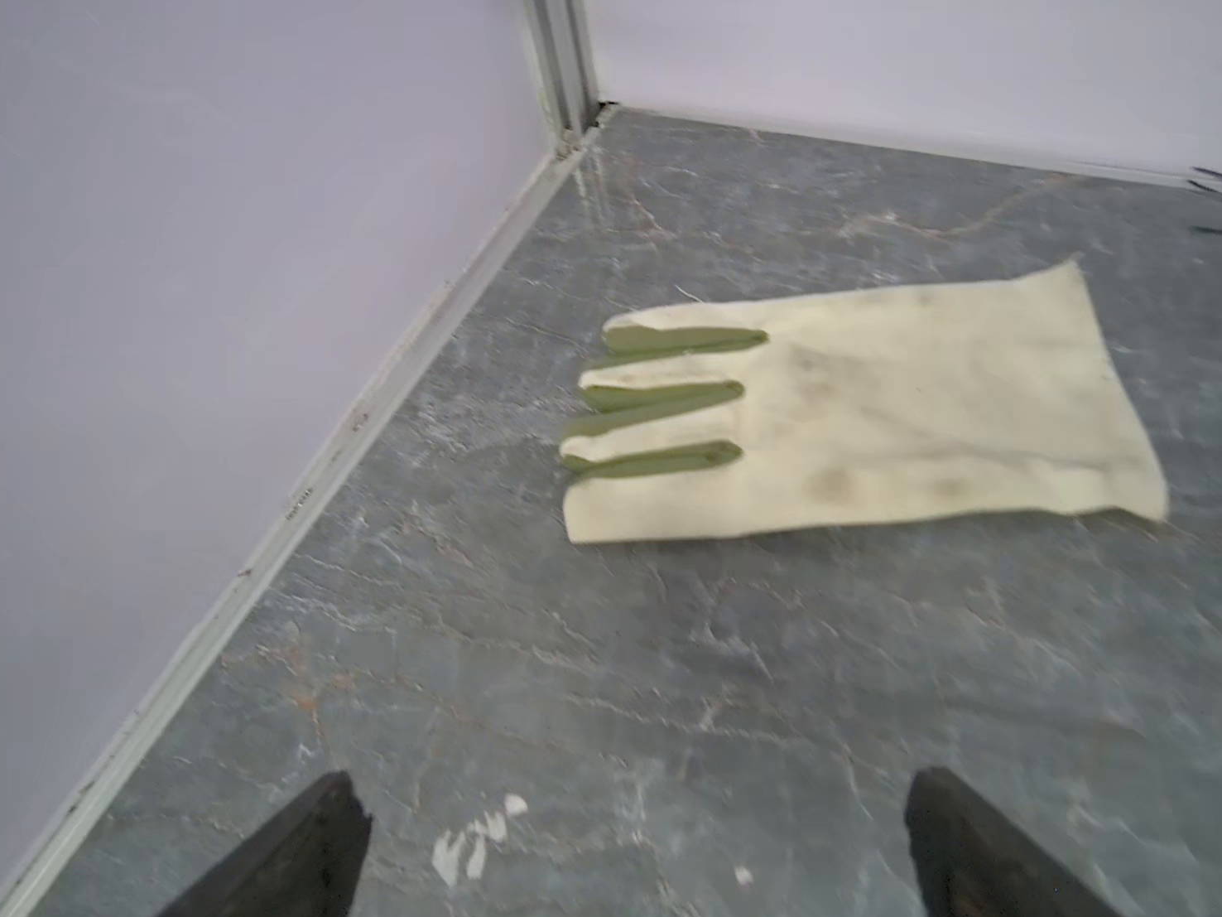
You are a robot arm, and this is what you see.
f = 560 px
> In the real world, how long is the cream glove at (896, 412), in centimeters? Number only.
24.8
